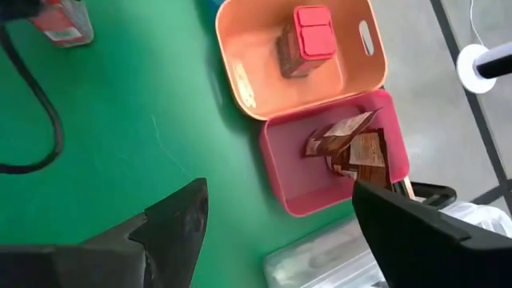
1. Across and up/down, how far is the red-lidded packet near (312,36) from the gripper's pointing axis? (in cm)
5.1 cm to the right, 6.9 cm up
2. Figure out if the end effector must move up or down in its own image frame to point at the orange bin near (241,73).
up
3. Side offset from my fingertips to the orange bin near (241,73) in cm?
3.8 cm to the left
